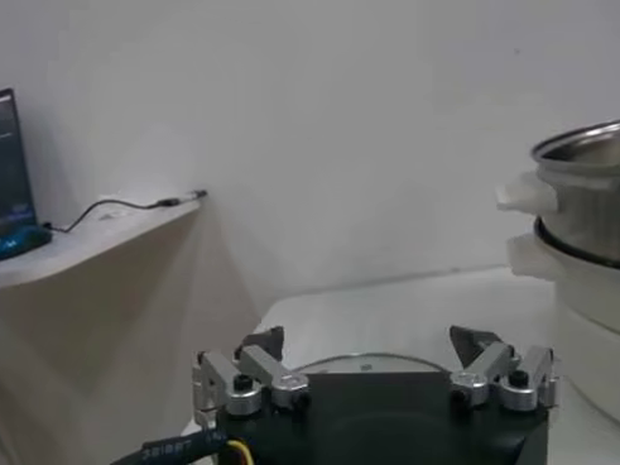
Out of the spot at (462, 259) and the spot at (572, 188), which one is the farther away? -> The spot at (462, 259)
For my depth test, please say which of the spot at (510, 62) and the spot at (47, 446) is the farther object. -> The spot at (47, 446)
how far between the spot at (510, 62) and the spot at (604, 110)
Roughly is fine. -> 6 inches
